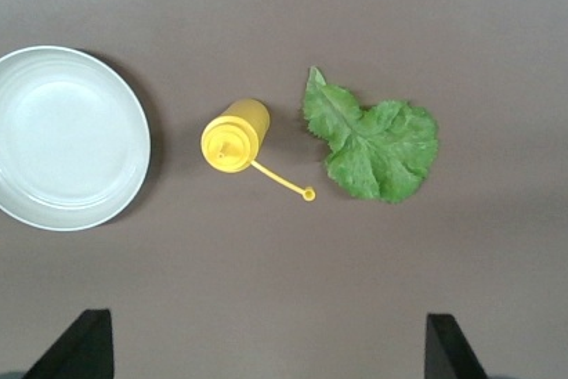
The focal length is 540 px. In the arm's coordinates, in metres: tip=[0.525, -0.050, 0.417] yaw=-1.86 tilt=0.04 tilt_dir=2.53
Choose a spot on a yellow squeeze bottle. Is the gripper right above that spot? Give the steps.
Yellow squeeze bottle: at (232, 136)
Spot straight below the gripper: (300, 125)
Error right in the image ≈ -0.050 m
Error up in the image ≈ 0.014 m (measured parallel to the ground, though from here the point appears below the landing spot)
Image right, in the arm's axes = (cos(yaw), sin(yaw)) = (cos(-1.86), sin(-1.86)) = (-0.285, -0.958)
Image up, in the arm's axes = (-sin(yaw), cos(yaw)) = (0.958, -0.285)
Move = error right × image right + error up × image up = -0.050 × (-0.285, -0.958) + 0.014 × (0.958, -0.285) = (0.028, 0.044) m
New position = tip + move = (0.525, -0.050) + (0.028, 0.044) = (0.553, -0.006) m
Length of the move = √(0.028² + 0.044²) = 0.052 m
Lined up (within 0.02 m)? 0.052 ≥ 0.02, so no
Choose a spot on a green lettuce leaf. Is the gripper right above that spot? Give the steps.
Green lettuce leaf: at (383, 145)
Spot straight below the gripper: (300, 125)
Error right in the image ≈ 0.088 m
Error up in the image ≈ -0.021 m
Image right, in the arm's axes = (cos(yaw), sin(yaw)) = (cos(-1.86), sin(-1.86)) = (-0.285, -0.958)
Image up, in the arm's axes = (-sin(yaw), cos(yaw)) = (0.958, -0.285)
Move = error right × image right + error up × image up = 0.088 × (-0.285, -0.958) + (-0.021) × (0.958, -0.285) = (-0.045, -0.078) m
New position = tip + move = (0.525, -0.050) + (-0.045, -0.078) = (0.480, -0.128) m
Length of the move = √((-0.045)² + (-0.078)²) = 0.090 m
Lined up (within 0.02 m)? 0.090 ≥ 0.02, so no
